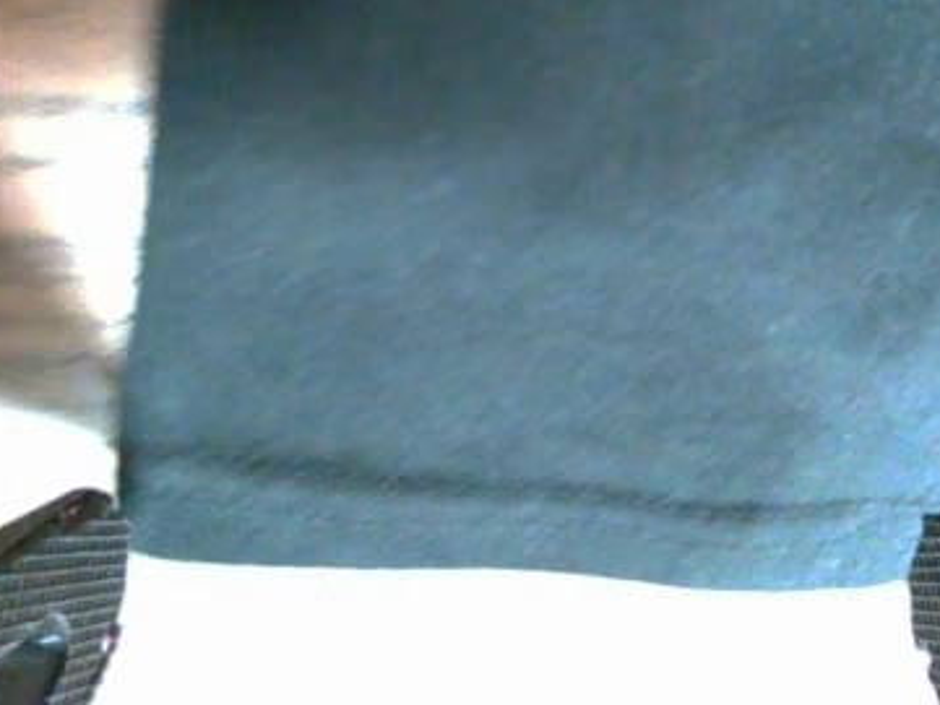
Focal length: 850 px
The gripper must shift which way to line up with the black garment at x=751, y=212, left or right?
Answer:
Right!
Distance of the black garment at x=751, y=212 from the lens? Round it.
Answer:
About 0.10 m from the camera.
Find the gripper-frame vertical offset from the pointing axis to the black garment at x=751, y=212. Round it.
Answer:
Estimate: 0.03 m up.
